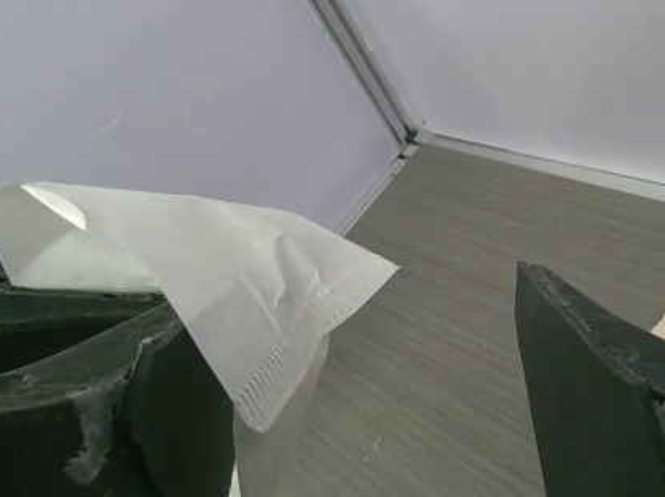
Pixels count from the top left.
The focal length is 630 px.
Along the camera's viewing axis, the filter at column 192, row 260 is 14cm out.
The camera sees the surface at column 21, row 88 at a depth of 64cm.
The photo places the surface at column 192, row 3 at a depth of 71cm.
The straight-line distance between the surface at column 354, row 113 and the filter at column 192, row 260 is 78cm.
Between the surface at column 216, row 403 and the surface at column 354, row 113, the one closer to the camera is the surface at column 216, row 403.
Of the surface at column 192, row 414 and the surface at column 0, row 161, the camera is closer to the surface at column 192, row 414.
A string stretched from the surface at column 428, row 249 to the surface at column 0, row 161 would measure 47cm.
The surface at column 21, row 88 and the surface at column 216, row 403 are 62cm apart.
